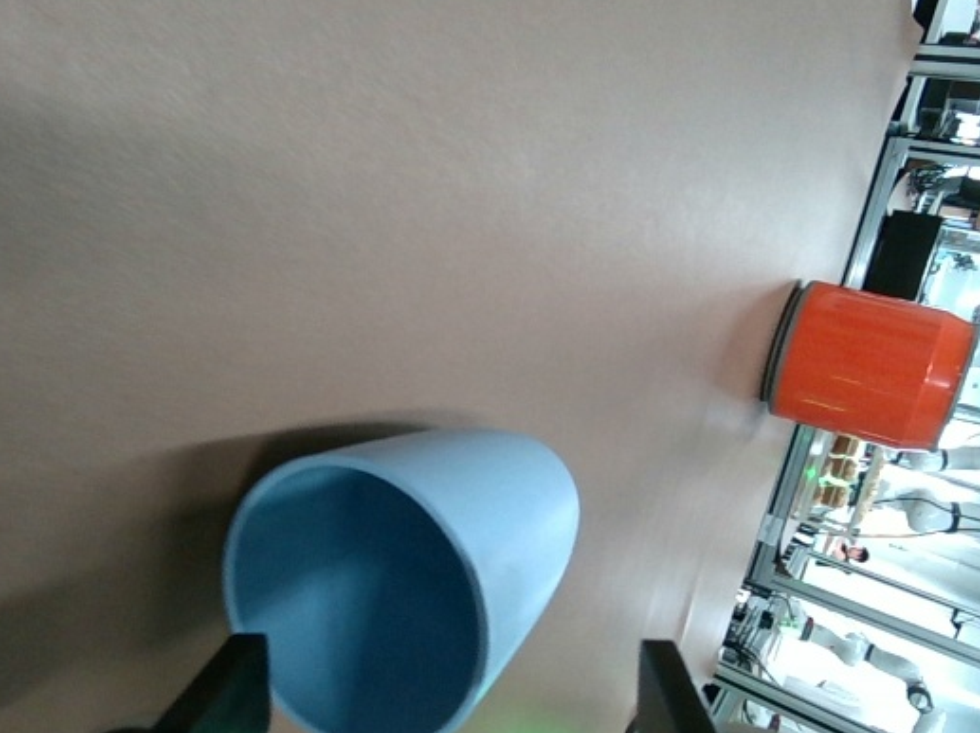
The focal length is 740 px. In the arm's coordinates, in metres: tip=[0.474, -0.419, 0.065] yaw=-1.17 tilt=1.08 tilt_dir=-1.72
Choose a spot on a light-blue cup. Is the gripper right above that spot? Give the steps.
Light-blue cup: pixel (395, 565)
Going straight down, the gripper lands at: (263, 586)
Offset right in the picture ~ 0.046 m
Offset up in the picture ~ -0.029 m (measured in the arm's xy plane; from this camera angle, the point appears above the landing spot)
Picture right, in the arm's axes = (cos(yaw), sin(yaw)) = (cos(-1.17), sin(-1.17)) = (0.390, -0.921)
Picture up, in the arm's axes = (-sin(yaw), cos(yaw)) = (0.921, 0.390)
Move = offset right * picture right + offset up * picture up = 0.046 * (0.390, -0.921) + (-0.029) * (0.921, 0.390) = (-0.009, -0.054) m
Goal = tip + move = (0.474, -0.419) + (-0.009, -0.054) = (0.465, -0.473) m
Length of the move = sqrt((-0.009)**2 + (-0.054)**2) = 0.055 m
Lined up (within 0.02 m)? 0.055 >= 0.02, so no
